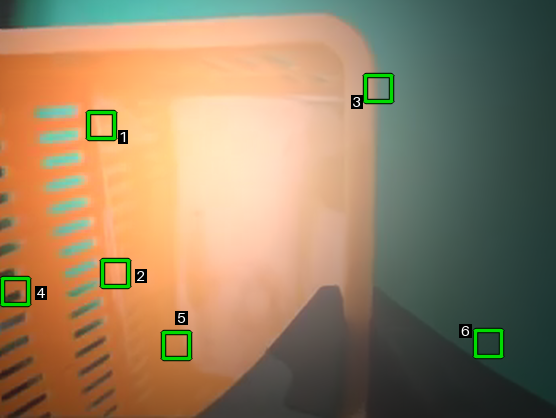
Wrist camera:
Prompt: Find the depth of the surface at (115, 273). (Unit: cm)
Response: 17.7

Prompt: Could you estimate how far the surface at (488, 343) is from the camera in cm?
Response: 15.8

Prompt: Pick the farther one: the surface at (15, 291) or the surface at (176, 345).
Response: surface at (176, 345)

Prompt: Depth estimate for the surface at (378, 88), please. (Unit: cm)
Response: 15.5

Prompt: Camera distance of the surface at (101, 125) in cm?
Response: 17.0

